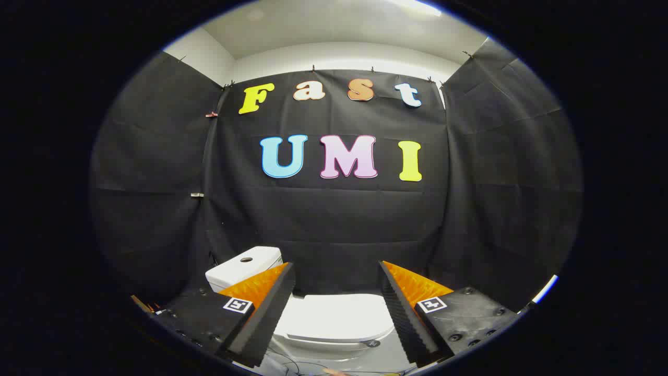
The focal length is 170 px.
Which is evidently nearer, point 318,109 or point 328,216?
point 328,216

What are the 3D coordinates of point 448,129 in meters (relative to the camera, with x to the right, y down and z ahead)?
(0.874, -0.599, 1.062)

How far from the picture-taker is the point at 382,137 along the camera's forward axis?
3.527 feet

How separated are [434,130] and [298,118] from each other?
3.381ft

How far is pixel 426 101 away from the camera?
1136mm

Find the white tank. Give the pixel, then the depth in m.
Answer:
(241,266), 0.429 m

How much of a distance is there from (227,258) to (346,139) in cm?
125.6

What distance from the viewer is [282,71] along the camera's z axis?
3.988 ft

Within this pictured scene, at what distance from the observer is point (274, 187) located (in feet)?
3.227

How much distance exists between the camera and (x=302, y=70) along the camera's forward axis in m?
1.218

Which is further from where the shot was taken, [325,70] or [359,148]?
[325,70]

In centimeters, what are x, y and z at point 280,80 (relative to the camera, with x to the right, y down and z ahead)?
(-54.2, -122.7, 117.9)

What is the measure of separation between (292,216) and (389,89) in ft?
4.620

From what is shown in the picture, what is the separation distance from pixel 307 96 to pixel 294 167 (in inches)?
28.46

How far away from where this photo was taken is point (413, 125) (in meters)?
1.092

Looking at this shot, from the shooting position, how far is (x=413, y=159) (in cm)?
105.2

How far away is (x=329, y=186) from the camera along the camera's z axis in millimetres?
1003

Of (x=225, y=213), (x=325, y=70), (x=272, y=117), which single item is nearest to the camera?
(x=225, y=213)
